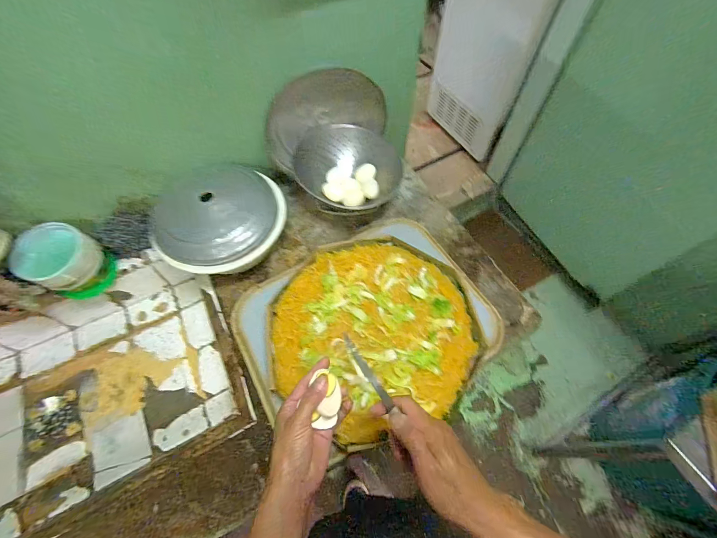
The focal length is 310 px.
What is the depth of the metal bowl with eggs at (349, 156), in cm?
71.9
